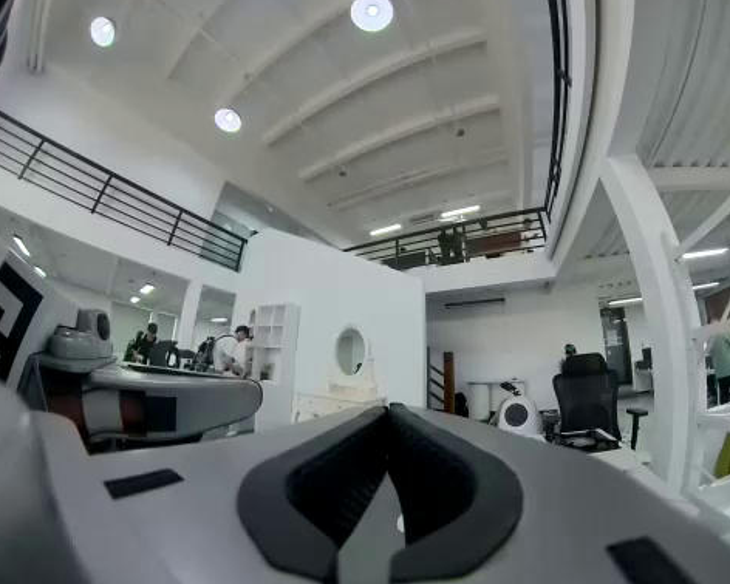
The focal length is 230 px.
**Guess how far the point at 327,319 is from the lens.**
10.1 ft

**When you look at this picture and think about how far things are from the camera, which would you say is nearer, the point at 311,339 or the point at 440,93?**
the point at 311,339

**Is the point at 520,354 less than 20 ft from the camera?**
yes

